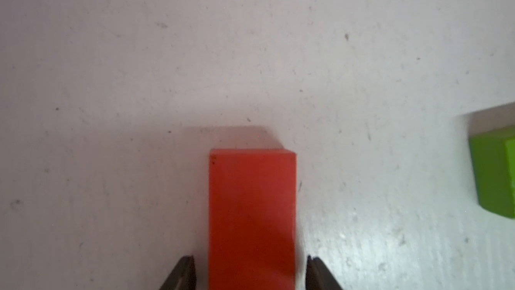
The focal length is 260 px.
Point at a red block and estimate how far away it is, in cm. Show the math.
Position in the image: (251, 219)
Opposite edges: (208, 256), (295, 254)
Span in pixels = sqrt((295 - 208)**2 + (256 - 254)**2) = 87 px
Real span ~ 2.9 cm
Distance = focal length * real span / span in pixels = 260 * 2.9 / 87 = 8.7 cm
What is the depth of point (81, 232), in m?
0.093
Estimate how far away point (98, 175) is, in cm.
9.3
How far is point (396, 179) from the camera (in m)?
0.103
